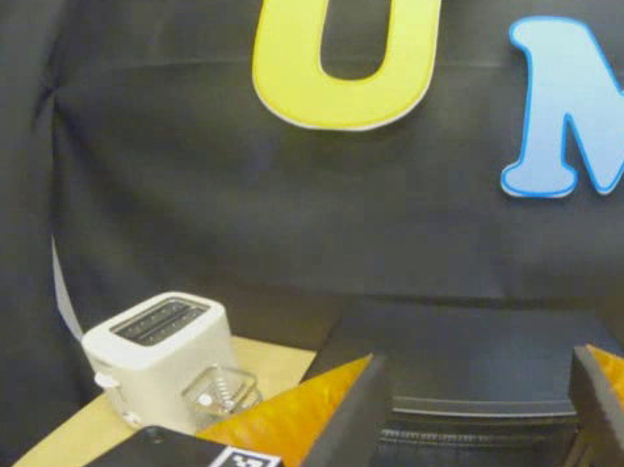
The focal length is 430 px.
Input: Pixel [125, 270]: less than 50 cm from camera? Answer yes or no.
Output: no
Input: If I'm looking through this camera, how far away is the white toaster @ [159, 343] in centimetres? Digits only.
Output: 51.2
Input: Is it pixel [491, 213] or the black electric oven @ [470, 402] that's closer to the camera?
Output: black electric oven @ [470, 402]
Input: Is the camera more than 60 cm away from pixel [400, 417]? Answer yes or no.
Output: no
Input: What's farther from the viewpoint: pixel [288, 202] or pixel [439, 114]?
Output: pixel [288, 202]
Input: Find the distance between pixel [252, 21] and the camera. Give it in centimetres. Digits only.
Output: 63.2
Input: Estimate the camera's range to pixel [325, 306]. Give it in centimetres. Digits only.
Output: 73.8
